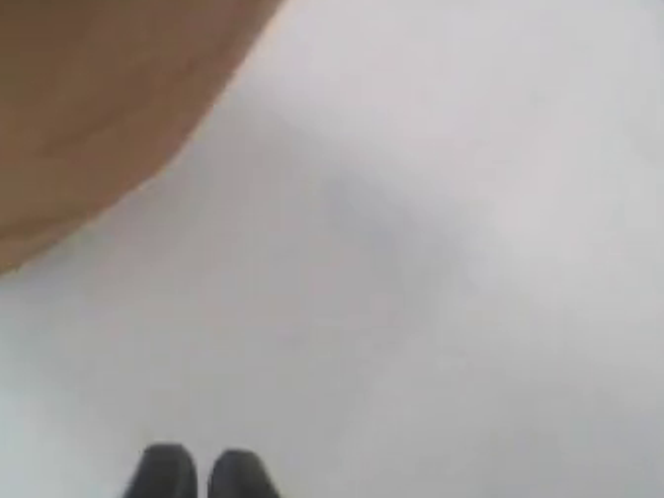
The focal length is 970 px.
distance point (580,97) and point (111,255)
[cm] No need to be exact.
Looks like 30 cm.
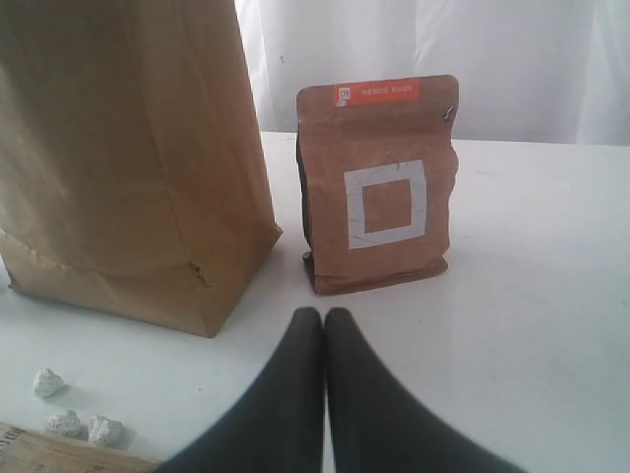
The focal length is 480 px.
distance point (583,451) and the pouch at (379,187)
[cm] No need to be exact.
Looks like 22 cm.
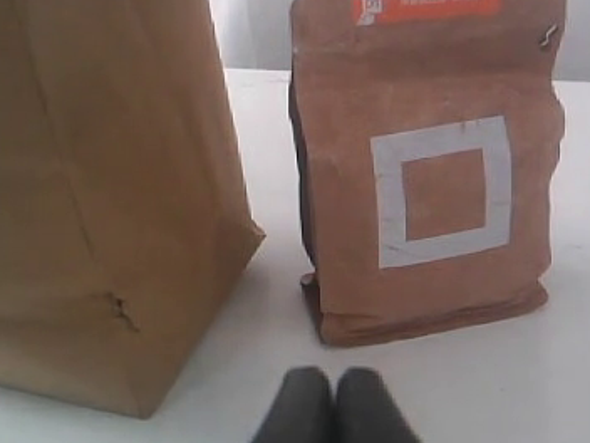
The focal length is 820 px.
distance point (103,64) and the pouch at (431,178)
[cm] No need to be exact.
Looks like 16 cm.
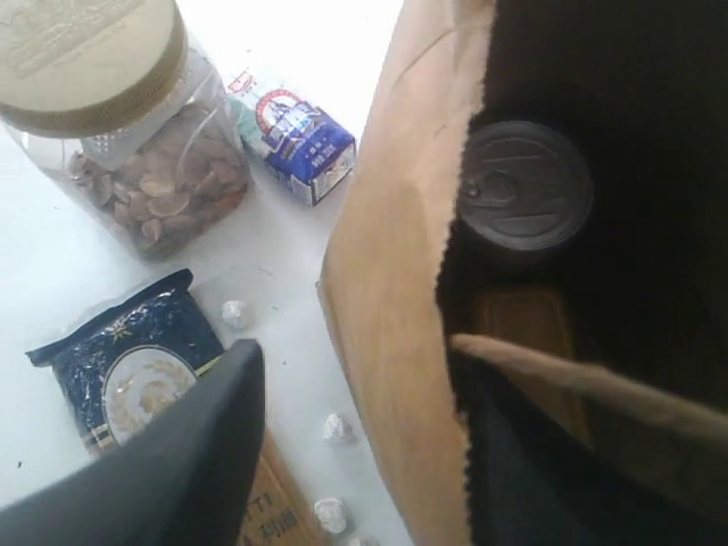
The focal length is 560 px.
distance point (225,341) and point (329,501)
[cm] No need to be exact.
Looks like 11 cm.
